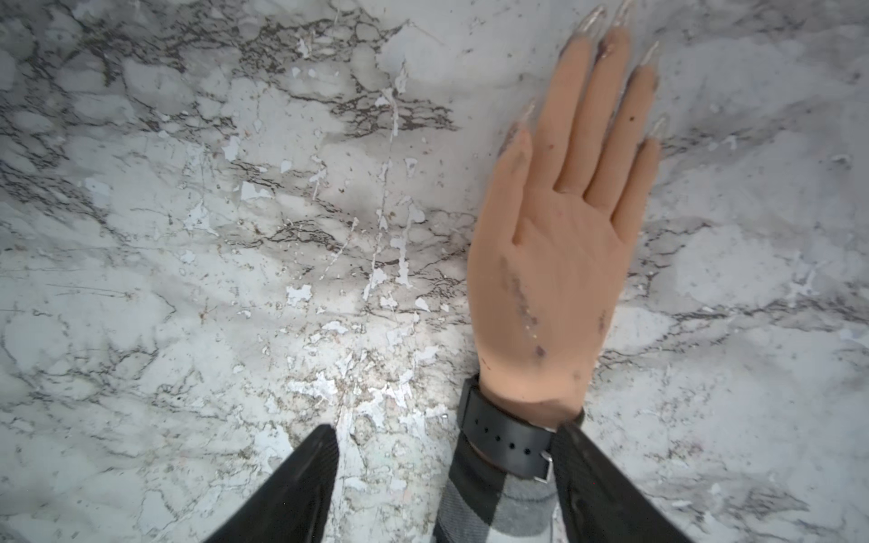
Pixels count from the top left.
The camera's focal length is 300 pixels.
Where's the watch near (514, 444) relative to you, gripper frame, all three ways? Answer in a sentence.
It needs 3.4 cm to the right, 3.7 cm down and 2.6 cm forward.
